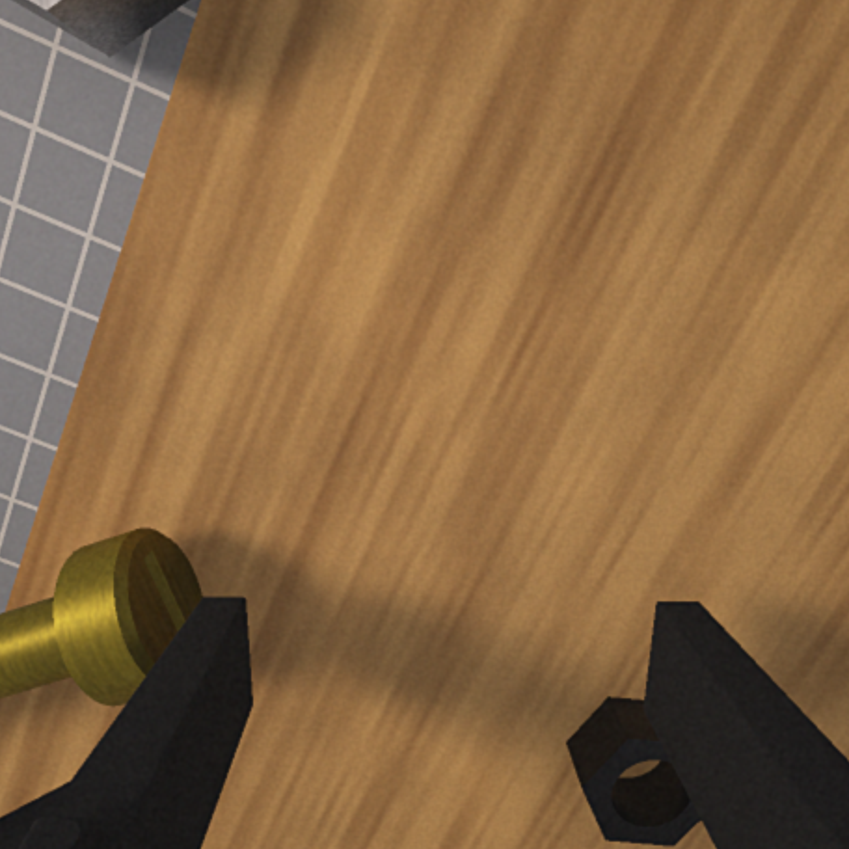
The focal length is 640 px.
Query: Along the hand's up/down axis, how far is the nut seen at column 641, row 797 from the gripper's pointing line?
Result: down by 1.8in
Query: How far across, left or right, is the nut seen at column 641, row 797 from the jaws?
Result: right by 1.8in
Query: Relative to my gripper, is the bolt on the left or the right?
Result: left
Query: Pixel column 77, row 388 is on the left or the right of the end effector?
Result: left
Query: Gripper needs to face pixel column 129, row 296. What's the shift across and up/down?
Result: left by 2.4in and up by 2.4in
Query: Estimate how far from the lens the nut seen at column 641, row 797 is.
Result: ~5.6in
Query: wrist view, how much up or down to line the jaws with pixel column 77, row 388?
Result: up by 1.8in
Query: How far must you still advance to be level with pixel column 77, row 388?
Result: ~0.9in
